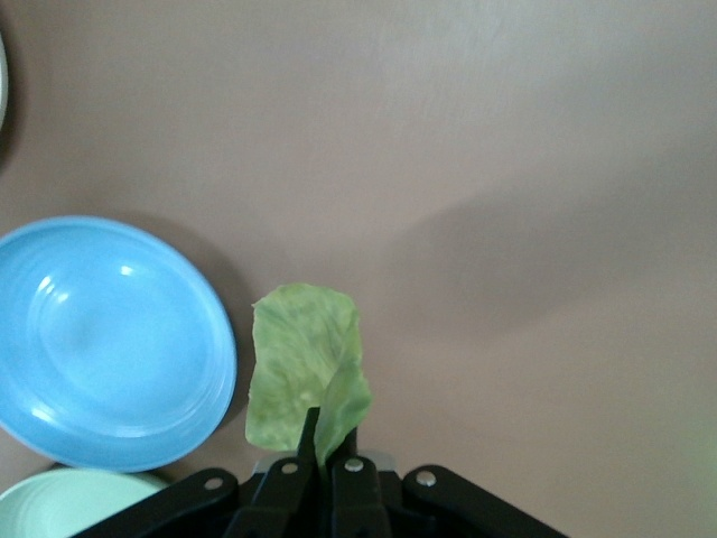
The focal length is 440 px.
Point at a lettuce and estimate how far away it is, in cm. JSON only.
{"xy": [307, 339], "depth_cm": 14.8}
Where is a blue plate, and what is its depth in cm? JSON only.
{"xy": [118, 350], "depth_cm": 32.3}
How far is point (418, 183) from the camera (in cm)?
29.9
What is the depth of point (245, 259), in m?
0.314
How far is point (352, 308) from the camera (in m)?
0.151
